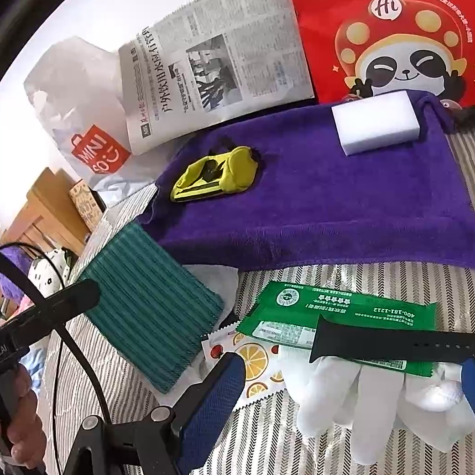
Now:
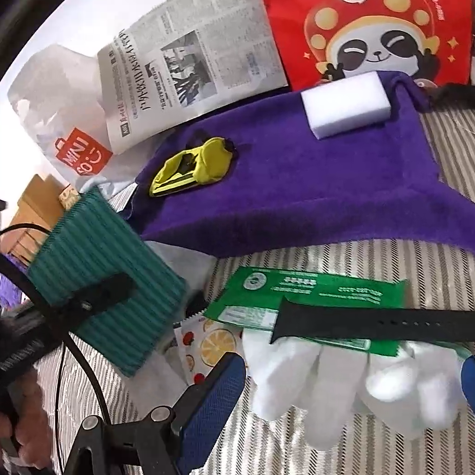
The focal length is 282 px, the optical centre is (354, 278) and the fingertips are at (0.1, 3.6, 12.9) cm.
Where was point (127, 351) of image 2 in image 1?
[153, 362]
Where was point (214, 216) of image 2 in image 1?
[241, 228]
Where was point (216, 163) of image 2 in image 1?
[242, 172]
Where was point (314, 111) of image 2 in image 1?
[344, 127]
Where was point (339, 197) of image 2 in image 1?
[372, 219]
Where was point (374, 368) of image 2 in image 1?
[411, 388]
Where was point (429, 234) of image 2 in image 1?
[458, 259]
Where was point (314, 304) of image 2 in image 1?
[351, 324]
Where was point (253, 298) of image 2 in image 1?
[288, 314]
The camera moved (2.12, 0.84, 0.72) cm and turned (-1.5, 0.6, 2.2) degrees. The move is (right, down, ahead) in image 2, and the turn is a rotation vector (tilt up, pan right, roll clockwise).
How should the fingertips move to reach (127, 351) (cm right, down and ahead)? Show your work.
In image 1: (153, 362)
Lens distortion: too large to triangulate
Depth by eye ≈ 14.4 cm
Right of the camera ≈ -15.8 cm
Down from the camera ≈ 5.1 cm
From the fingertips = (right, down, depth) - fingertips = (-15.8, 5.1, 14.4) - (0.1, 3.6, 12.9) = (-15.9, 1.5, 1.5) cm
Between the fingers? no
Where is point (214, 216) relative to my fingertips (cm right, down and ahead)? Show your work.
In image 1: (241, 228)
Lens distortion: too large to triangulate
Depth by eye ≈ 18.9 cm
Right of the camera ≈ -10.5 cm
Down from the camera ≈ -4.6 cm
From the fingertips = (right, down, depth) - fingertips = (-10.5, -4.6, 18.9) - (0.1, 3.6, 12.9) = (-10.6, -8.2, 6.0) cm
Between the fingers? no
